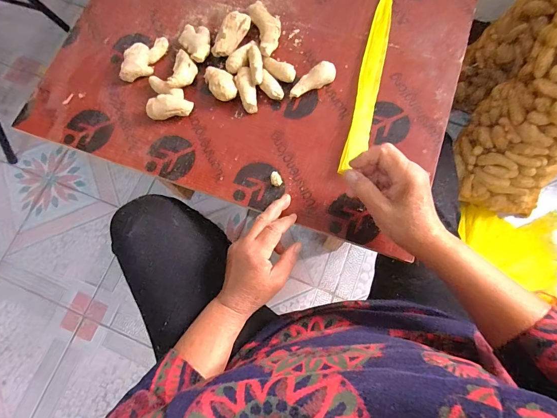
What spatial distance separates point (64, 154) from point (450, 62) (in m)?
1.09

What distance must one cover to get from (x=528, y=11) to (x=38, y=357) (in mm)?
1507

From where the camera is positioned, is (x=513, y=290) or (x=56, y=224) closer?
(x=513, y=290)

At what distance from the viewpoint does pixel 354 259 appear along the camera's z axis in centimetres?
88.0

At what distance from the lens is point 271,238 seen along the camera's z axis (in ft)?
1.24

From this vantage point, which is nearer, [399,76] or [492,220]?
[399,76]

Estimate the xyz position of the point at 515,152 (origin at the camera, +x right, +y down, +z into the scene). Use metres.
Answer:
(0.550, -0.132, 0.735)

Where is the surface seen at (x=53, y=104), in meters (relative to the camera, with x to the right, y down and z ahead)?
(-0.348, -0.161, 0.484)

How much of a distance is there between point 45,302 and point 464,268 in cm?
104.0

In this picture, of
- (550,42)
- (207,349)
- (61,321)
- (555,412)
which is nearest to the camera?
(555,412)

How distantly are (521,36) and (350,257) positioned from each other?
68.2cm

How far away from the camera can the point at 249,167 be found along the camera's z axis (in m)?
0.44

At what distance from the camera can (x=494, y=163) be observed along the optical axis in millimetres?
777

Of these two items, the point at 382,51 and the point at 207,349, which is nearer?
the point at 207,349

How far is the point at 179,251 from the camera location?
429 millimetres

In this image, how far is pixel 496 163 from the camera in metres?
0.77

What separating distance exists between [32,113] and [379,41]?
1.773 ft

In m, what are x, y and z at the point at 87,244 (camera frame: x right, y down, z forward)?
(-0.552, 0.103, 0.908)

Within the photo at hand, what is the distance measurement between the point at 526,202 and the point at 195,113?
0.85 meters

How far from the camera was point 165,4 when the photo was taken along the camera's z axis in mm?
534

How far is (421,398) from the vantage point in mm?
180

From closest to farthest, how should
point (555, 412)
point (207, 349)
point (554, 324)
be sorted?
point (555, 412) < point (554, 324) < point (207, 349)

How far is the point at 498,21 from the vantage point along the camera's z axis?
2.668ft
